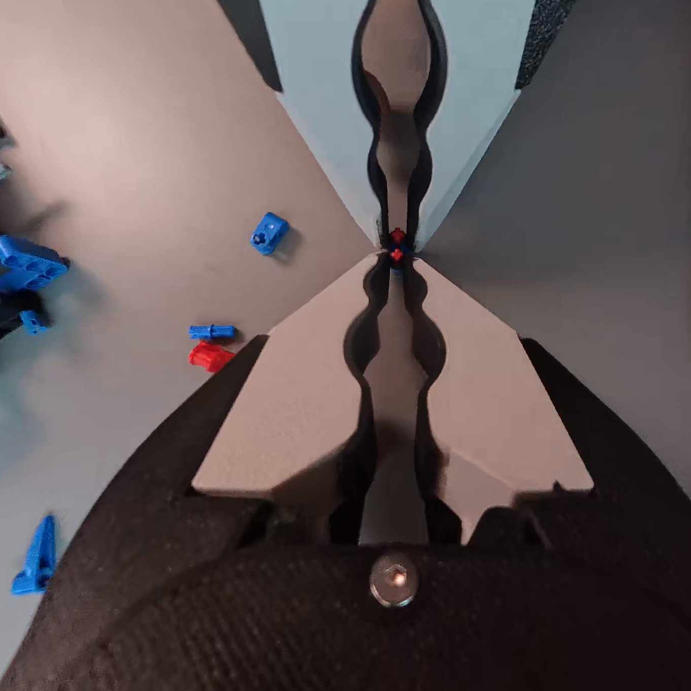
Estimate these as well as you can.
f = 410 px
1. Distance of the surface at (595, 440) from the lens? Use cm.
roughly 6.9 centimetres
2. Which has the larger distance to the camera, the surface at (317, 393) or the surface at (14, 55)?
the surface at (14, 55)
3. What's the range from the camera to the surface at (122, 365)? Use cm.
roughly 16.6 centimetres
